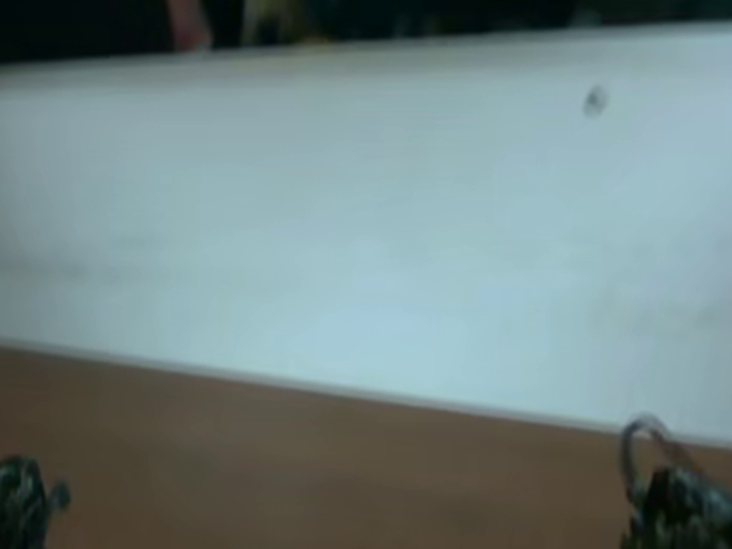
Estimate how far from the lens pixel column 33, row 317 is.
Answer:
783 millimeters or so.
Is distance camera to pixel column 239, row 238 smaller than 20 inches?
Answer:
no
